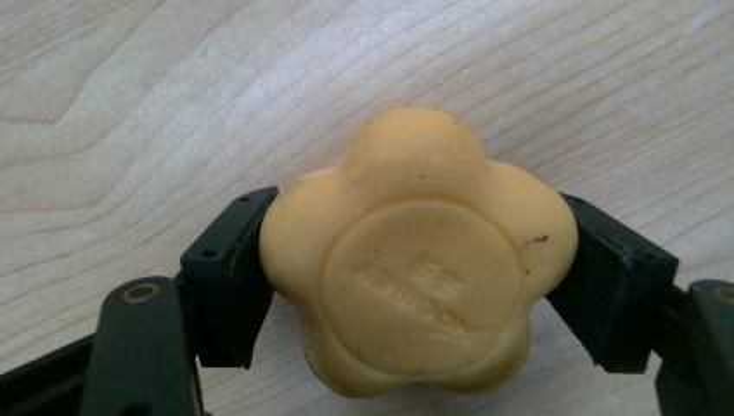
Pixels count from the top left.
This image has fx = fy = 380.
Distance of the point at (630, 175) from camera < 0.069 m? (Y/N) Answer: N
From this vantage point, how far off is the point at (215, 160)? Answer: about 0.11 m
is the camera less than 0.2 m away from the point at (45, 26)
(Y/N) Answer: Y
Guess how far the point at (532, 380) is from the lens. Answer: about 0.12 m
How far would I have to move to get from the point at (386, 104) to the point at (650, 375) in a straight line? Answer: about 0.11 m
